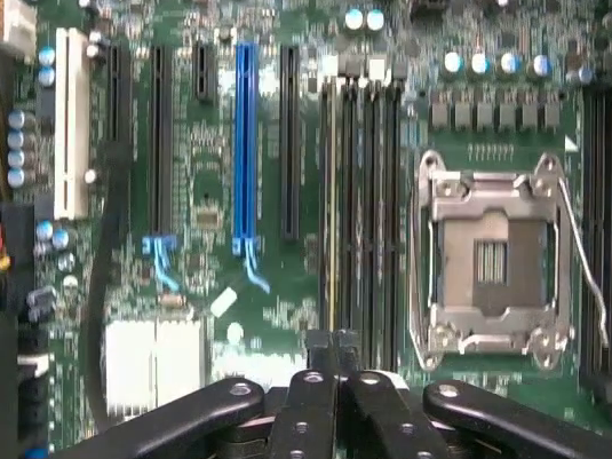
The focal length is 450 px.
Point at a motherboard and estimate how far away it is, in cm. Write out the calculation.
Location: (354, 135)
Opposite edges: (16, 194), (592, 179)
Span in pixels = √((592 − 16)² + (194 − 179)²) = 576 px
Physical span ≈ 27.5 cm
Depth = focal length × physical span ÷ span in pixels = 450 × 27.5 ÷ 576 = 21.5 cm
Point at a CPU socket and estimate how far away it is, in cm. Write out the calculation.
Location: (491, 232)
Opposite edges: (490, 172), (490, 353)
Span in pixels = 353 − 172 = 181 px
Physical span ≈ 8.4 cm
Depth = focal length × physical span ÷ span in pixels = 450 × 8.4 ÷ 181 = 20.9 cm
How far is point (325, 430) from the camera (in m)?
0.084
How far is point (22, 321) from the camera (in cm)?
21.5
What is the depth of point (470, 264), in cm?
21.1
